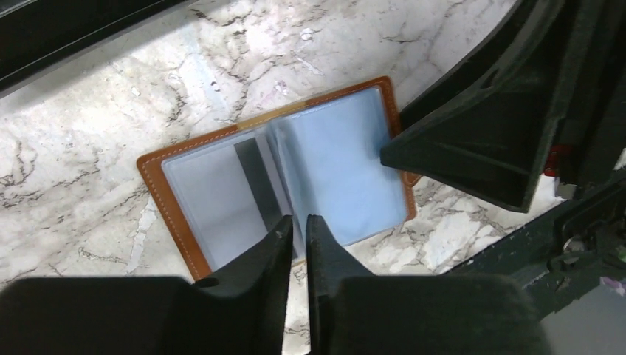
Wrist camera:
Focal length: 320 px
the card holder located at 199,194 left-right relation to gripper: Left
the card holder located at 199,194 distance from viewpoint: 7.5 in
